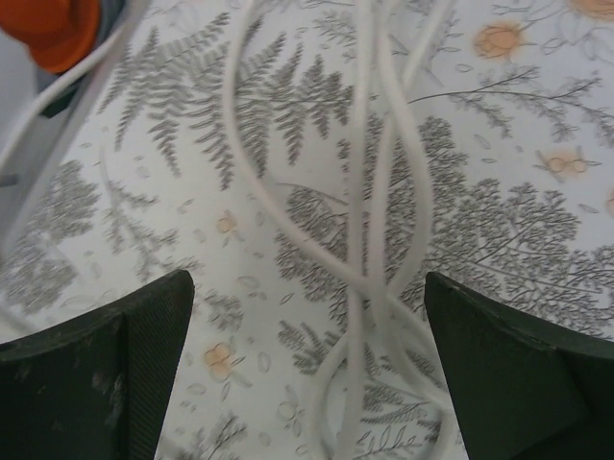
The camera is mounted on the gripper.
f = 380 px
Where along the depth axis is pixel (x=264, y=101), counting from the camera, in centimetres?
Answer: 20.3
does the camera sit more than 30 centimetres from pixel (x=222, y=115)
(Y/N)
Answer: N
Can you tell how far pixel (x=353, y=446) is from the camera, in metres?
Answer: 0.165
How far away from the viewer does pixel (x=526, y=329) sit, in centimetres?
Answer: 8.6
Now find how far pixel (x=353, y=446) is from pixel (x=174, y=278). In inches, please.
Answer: 4.3
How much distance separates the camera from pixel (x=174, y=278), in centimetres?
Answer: 13.1
